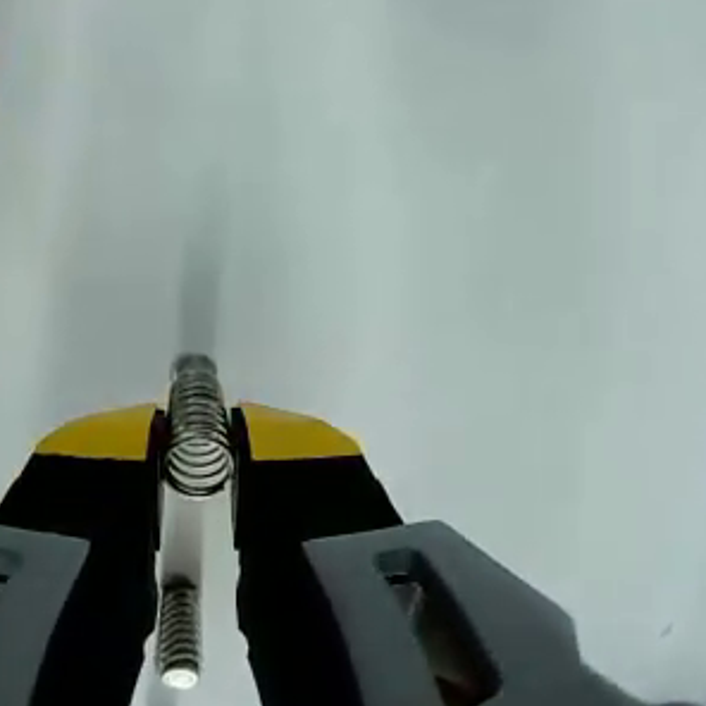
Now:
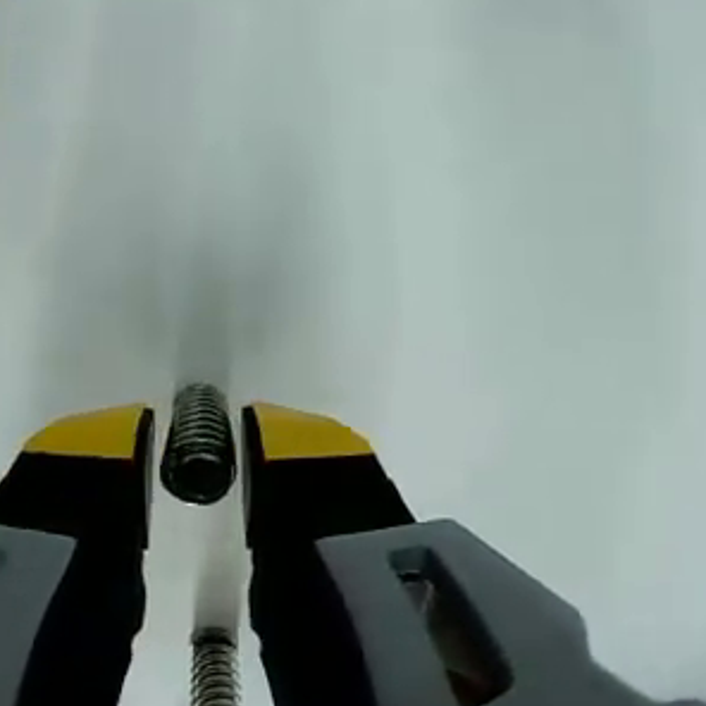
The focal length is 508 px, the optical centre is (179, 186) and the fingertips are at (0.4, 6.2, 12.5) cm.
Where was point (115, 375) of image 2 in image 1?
[114, 370]
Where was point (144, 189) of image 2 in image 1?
[135, 202]
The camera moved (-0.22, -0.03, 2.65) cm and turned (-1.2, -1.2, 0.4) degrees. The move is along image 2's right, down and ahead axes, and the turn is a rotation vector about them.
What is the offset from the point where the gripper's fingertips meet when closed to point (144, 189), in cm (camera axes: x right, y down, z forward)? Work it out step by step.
Same point in image 1: (135, 202)
Lens distortion: small
Without the rotation = (135, 202) rotated by (1.2, 1.2, -0.4) degrees = (146, 192)
Shift in y = 192 - 189 = 3 px, too small to triangulate
Depth by eye ~ 15.6 cm
Right of the camera = (x - centre x) * depth / focal length = (144 - 179) * 15.6 / 508 = -1.1 cm
Down from the camera = (y - centre y) * depth / focal length = (189 - 186) * 15.6 / 508 = 0.1 cm
Offset = (right, down, depth) - fingertips = (-1.1, 0.1, 15.6) - (0.4, 6.2, 12.5) = (-1.5, -6.1, 3.1) cm
Between the fingers? no
